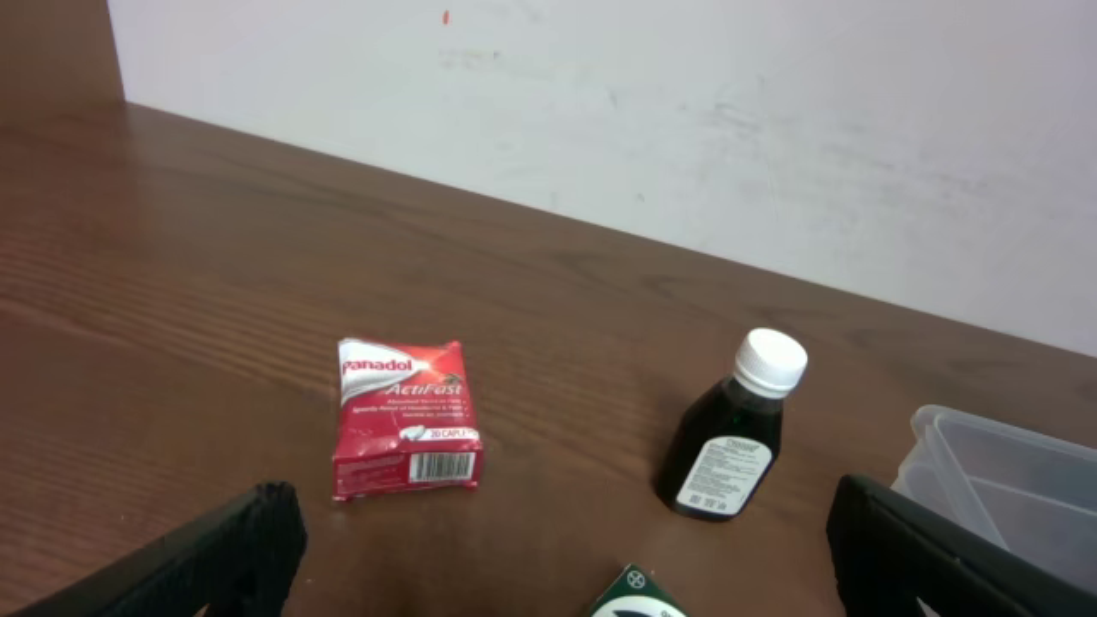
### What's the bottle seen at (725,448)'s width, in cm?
4.6

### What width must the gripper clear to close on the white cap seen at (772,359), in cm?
3.0

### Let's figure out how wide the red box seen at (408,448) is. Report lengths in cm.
6.5

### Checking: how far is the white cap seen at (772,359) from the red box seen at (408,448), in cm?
17.5

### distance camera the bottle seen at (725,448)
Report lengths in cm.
27.7

